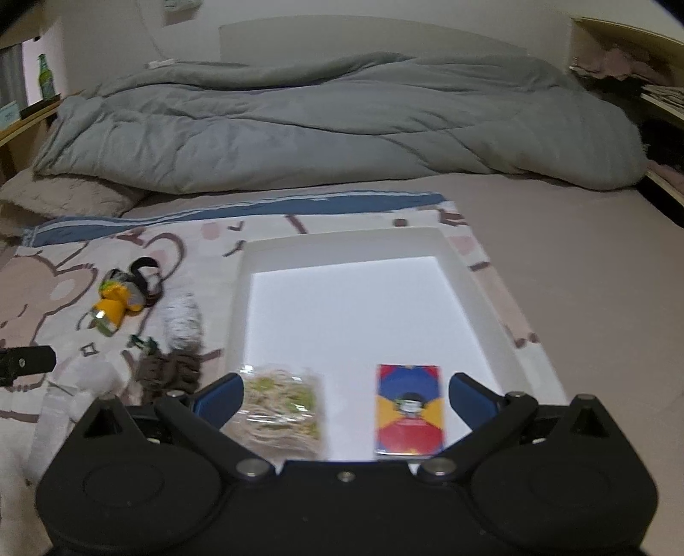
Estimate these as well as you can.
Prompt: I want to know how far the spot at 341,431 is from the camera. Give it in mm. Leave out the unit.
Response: 279

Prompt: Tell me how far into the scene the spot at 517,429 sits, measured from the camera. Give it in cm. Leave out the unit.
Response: 6.8

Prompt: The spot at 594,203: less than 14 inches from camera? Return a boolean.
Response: False

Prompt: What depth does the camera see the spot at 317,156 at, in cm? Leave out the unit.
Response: 62.3

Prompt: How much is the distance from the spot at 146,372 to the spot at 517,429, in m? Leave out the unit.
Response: 0.319

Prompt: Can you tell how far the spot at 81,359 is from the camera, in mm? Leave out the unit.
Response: 316

